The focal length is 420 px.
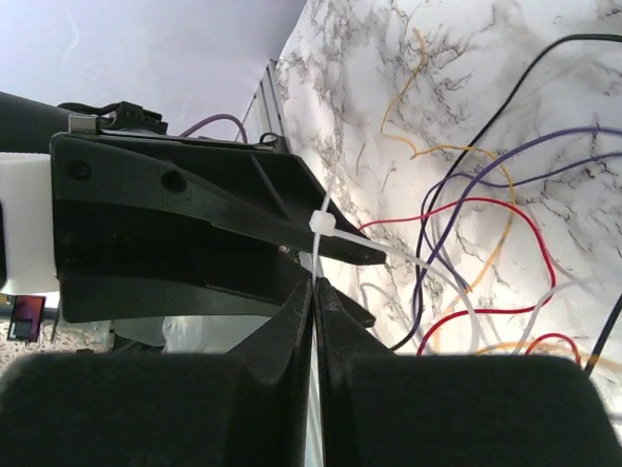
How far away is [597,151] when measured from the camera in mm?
201

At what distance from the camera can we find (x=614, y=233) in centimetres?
18.7

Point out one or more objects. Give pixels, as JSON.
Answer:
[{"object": "white zip tie", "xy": [322, 224]}]

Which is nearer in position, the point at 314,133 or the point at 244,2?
the point at 314,133

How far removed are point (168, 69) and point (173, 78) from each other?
0.018 metres

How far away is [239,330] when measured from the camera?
61.1cm

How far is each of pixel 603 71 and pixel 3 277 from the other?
283 mm

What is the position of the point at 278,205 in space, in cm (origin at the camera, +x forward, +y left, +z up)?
(15.9, 1.2, 1.1)

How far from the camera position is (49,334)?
328.7 cm

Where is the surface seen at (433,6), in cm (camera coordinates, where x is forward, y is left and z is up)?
(34.2, -10.2, 18.9)

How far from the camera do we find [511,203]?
0.784 feet

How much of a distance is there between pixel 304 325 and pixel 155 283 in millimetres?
85

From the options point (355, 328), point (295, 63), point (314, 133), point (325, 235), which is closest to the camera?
point (355, 328)

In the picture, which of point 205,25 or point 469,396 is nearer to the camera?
point 469,396

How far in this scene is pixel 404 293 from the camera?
306 millimetres

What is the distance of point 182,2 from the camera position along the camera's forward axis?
2.078ft

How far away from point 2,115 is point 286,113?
1.442 ft

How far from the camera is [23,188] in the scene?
0.145m
